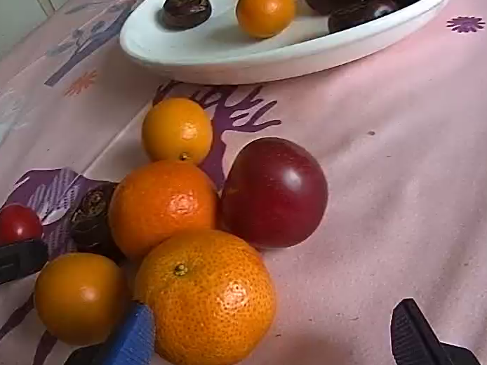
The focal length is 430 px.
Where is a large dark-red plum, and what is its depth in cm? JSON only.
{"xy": [275, 191], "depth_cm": 14.3}
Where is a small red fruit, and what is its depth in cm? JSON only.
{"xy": [17, 224], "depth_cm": 19.6}
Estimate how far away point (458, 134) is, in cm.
18.3
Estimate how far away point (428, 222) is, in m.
0.157
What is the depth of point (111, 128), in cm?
27.0
